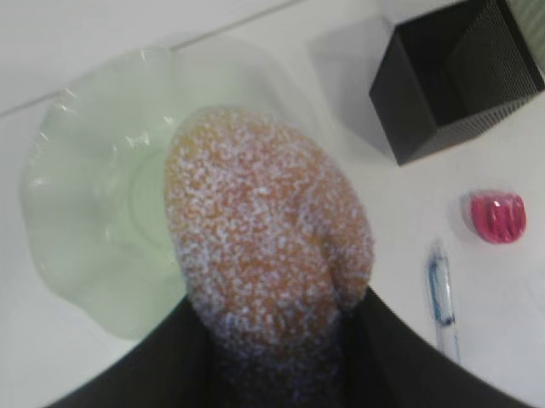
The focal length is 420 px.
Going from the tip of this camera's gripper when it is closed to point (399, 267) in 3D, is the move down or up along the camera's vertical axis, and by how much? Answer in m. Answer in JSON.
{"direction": "down", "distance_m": 0.033}

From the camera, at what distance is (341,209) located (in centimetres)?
9.4

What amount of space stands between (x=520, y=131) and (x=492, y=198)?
0.070 metres

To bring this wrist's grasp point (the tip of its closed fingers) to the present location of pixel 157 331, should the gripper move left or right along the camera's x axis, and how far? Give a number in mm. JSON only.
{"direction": "left", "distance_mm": 26}

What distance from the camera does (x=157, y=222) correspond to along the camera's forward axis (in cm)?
36.4

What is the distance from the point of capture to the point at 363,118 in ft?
1.217

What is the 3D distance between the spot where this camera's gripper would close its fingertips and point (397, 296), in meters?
0.253

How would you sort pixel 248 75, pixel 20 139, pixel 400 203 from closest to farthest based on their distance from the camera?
1. pixel 248 75
2. pixel 400 203
3. pixel 20 139

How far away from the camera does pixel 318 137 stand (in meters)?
0.371

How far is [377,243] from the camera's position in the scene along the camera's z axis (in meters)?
0.354

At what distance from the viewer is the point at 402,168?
363 millimetres

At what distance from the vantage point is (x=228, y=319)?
0.273ft

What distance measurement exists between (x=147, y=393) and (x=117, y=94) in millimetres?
317

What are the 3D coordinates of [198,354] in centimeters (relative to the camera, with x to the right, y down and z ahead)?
(-1.5, 3.2, 8.3)

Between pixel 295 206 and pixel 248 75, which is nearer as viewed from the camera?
pixel 295 206

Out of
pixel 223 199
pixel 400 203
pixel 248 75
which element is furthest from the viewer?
pixel 400 203

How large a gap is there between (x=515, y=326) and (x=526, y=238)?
7.2 cm

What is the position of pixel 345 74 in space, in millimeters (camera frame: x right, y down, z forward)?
(65, -105, 378)

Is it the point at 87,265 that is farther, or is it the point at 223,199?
the point at 87,265

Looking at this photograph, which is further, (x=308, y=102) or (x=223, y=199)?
(x=308, y=102)

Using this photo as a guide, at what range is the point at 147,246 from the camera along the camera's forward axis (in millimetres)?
363

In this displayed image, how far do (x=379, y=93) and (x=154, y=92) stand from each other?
0.184m

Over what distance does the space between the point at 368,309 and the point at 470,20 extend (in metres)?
0.259

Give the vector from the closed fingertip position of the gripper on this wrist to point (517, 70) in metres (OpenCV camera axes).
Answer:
(0.147, -0.105, 0.138)

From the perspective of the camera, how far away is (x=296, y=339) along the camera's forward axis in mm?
82

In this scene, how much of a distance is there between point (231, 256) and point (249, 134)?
0.027 meters

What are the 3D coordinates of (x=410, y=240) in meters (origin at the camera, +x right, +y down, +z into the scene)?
(0.115, 0.042, 0.353)
